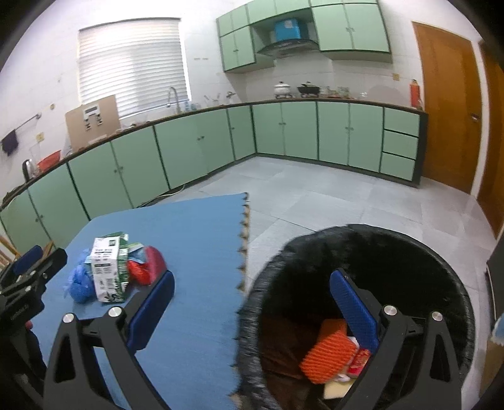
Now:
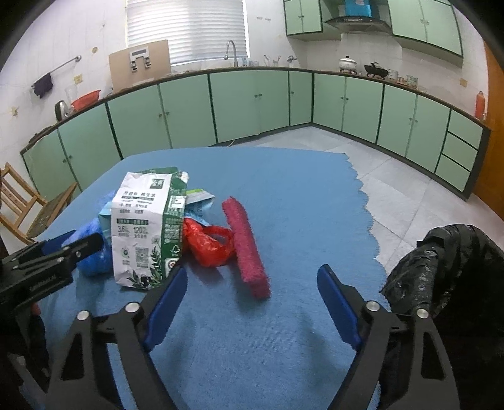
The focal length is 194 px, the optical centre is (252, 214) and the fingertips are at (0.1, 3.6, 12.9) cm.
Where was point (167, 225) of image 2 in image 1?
[120, 264]
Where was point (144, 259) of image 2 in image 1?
[111, 284]
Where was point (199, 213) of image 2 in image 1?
[136, 256]
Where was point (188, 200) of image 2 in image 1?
[129, 250]
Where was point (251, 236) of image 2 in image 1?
[163, 265]
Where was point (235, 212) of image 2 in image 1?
[151, 254]
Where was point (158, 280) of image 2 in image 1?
[120, 294]
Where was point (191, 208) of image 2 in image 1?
[131, 254]
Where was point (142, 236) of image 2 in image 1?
[109, 272]
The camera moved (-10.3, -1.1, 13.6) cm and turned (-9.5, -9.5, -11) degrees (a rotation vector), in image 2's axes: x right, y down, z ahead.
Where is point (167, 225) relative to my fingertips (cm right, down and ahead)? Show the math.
Same point in image 1: (120, 264)
Lens distortion: too large to triangulate
Depth by eye: about 14.9 cm
Right of the camera: about -7.0 cm
Down from the camera: about 0.9 cm
From the fingertips = (right, down, depth) - fingertips = (-7.0, 0.9, 14.9) - (0.1, 3.6, 12.9) = (-7.1, -2.7, 2.0) cm
Between the fingers? no
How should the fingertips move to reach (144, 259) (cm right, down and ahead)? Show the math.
Same point in image 1: (111, 284)
Lens distortion: too large to triangulate
Depth by eye: about 14.5 cm
Right of the camera: about -9.3 cm
Down from the camera: about 3.8 cm
From the fingertips = (right, down, depth) - fingertips = (-9.3, 3.8, 14.5) - (0.1, 3.6, 12.9) = (-9.4, 0.2, 1.6) cm
Between the fingers? no
